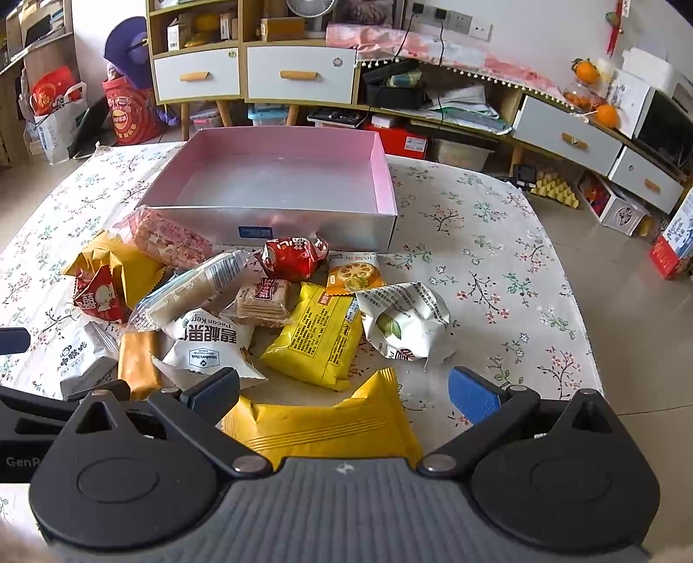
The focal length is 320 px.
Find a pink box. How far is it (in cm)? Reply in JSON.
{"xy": [249, 186], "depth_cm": 36.6}
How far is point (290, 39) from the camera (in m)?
0.799
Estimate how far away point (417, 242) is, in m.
0.327
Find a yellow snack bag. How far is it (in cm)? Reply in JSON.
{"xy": [316, 348], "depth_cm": 21.3}
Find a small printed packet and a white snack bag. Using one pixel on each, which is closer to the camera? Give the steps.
Small printed packet: at (354, 272), depth ≈ 25.8 cm
White snack bag: at (405, 317), depth ≈ 20.6 cm
Compare the depths: 20.6 < 25.8
Closer to the camera: white snack bag
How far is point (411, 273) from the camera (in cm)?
29.7
